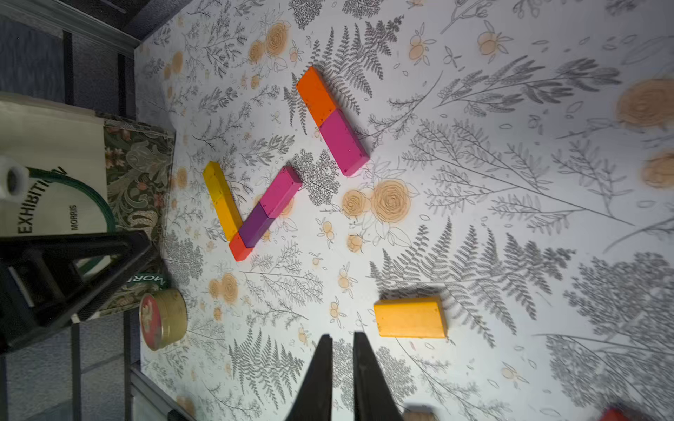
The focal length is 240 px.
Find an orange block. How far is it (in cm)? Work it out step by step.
Location: (314, 92)
Edge pixels: (305, 102), (328, 88)
Size in pixels = sqrt((328 - 305)^2 + (102 - 88)^2) = 27 px
Real size: about 3.0 cm
Depth = focal length * real size / size in pixels = 240 * 3.0 / 27 = 26.7 cm
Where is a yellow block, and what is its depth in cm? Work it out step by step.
Location: (410, 318)
Edge pixels: (376, 321), (444, 316)
Size in pixels = sqrt((444 - 376)^2 + (321 - 316)^2) = 68 px
Real size: about 6.1 cm
Depth = focal length * real size / size in pixels = 240 * 6.1 / 68 = 21.5 cm
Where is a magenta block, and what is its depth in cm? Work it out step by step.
Location: (349, 154)
Edge pixels: (327, 117), (358, 169)
Size in pixels = sqrt((358 - 327)^2 + (169 - 117)^2) = 61 px
Real size: about 6.3 cm
Depth = focal length * real size / size in pixels = 240 * 6.3 / 61 = 24.8 cm
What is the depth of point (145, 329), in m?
0.443
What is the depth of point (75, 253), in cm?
18.7
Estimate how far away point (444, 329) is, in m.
0.202
